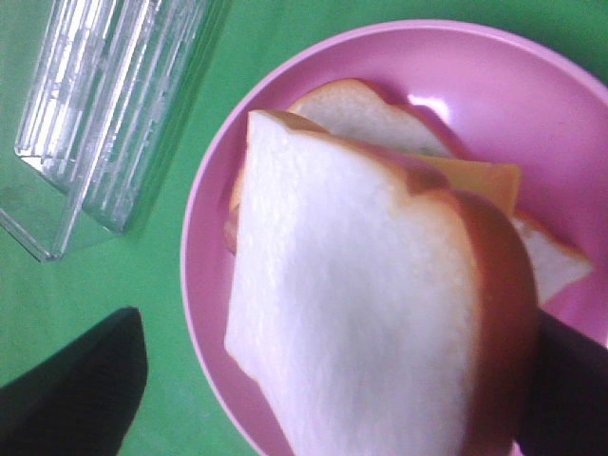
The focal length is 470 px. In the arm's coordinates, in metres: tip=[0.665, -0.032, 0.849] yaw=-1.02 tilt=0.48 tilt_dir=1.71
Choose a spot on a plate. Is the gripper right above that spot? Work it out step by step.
Plate: at (520, 104)
Spot straight below the gripper: (403, 240)
Gap right in the picture ≈ 0.044 m
Gap up in the picture ≈ 0.060 m
Picture right, in the arm's axes = (cos(yaw), sin(yaw)) = (cos(-1.02), sin(-1.02)) = (0.523, -0.852)
Picture up, in the arm's axes = (-sin(yaw), cos(yaw)) = (0.852, 0.523)
Move = gap right × picture right + gap up × picture up = 0.044 × (0.523, -0.852) + 0.060 × (0.852, 0.523) = (0.074, -0.006) m
New position = tip + move = (0.665, -0.032) + (0.074, -0.006) = (0.739, -0.038) m
Distance to move = √(0.074² + (-0.006)²) = 0.074 m
Lined up (within 0.02 m)? 0.074 ≥ 0.02, so no
